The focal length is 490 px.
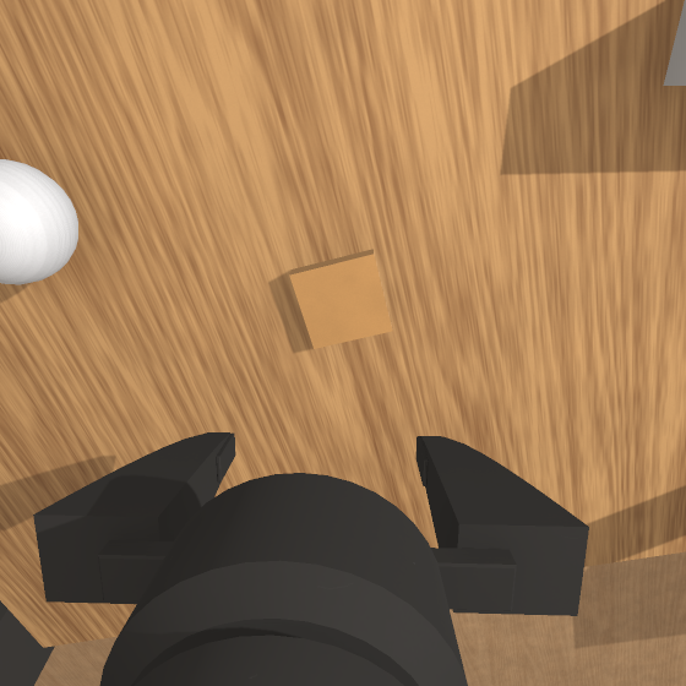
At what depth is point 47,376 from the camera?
30.2cm

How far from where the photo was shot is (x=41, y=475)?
13.41 inches

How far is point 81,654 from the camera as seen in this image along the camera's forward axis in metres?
1.853

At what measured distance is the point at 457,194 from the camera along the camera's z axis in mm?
247

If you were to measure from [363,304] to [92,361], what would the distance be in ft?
0.554

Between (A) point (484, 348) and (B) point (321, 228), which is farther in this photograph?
(A) point (484, 348)

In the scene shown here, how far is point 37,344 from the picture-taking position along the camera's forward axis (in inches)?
11.49

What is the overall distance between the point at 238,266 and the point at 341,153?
81 millimetres

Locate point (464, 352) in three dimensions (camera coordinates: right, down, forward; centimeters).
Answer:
(7.2, 0.5, 28.9)

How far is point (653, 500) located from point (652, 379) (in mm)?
103

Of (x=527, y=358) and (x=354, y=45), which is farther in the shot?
(x=527, y=358)

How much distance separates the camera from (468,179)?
0.798 ft

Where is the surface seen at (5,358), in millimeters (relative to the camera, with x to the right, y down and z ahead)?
(-205, 9, 297)

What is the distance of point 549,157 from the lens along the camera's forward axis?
23.8cm

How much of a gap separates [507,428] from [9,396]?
0.318 metres

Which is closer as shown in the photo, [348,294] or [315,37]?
[315,37]

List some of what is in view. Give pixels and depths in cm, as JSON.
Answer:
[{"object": "tile", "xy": [342, 299], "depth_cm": 26.5}, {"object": "ball", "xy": [33, 224], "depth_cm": 21.2}]

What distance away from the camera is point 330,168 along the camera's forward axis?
0.794 ft
